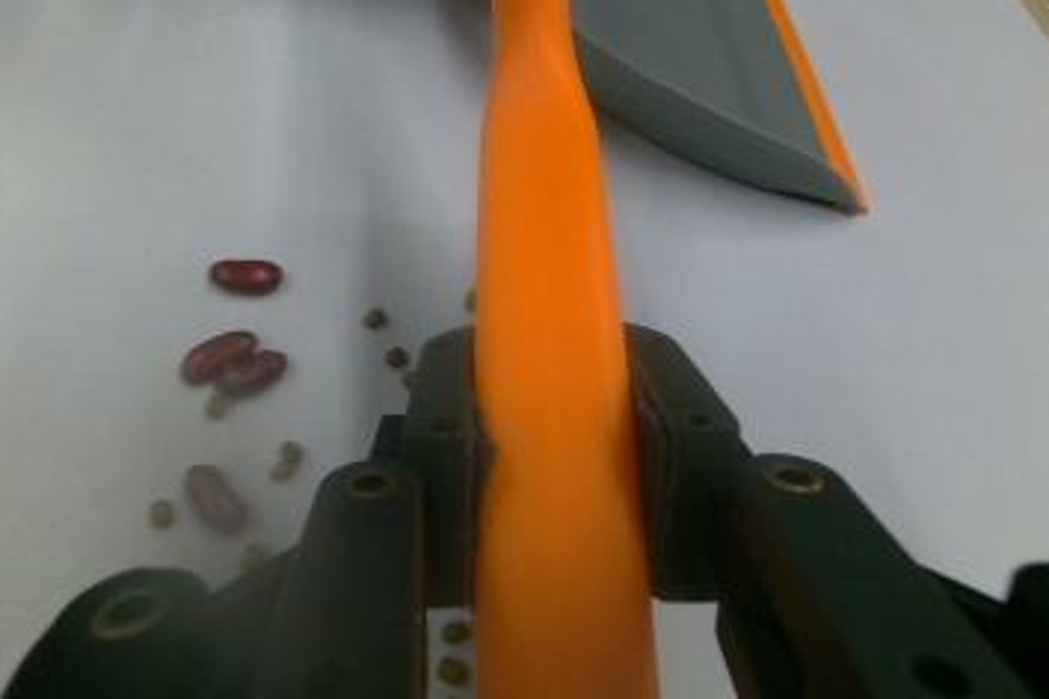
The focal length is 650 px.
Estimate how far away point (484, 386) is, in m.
0.088
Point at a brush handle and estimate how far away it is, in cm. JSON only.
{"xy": [543, 285], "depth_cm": 9.1}
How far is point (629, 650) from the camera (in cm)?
7.2
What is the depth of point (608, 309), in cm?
9.1
